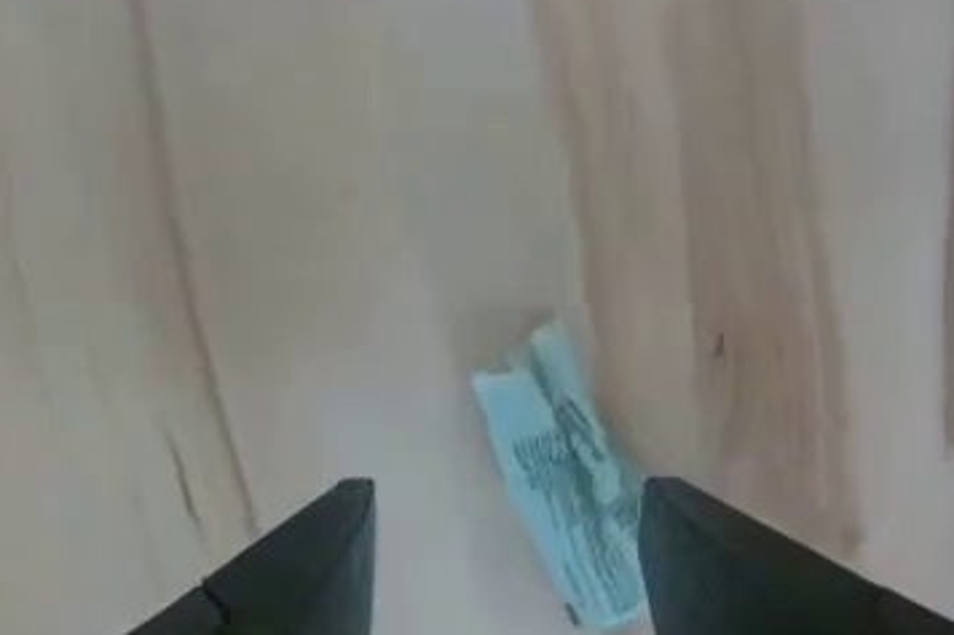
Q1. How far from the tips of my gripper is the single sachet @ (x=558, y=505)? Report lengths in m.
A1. 0.037 m

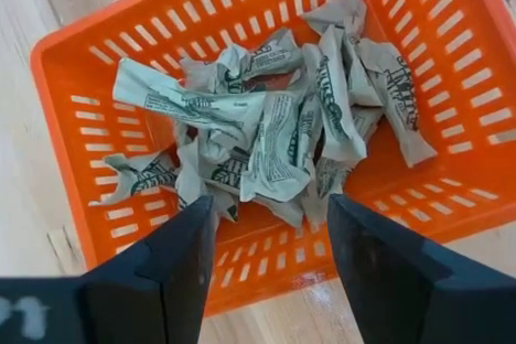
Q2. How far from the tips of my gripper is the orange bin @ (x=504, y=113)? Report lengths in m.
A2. 0.080 m

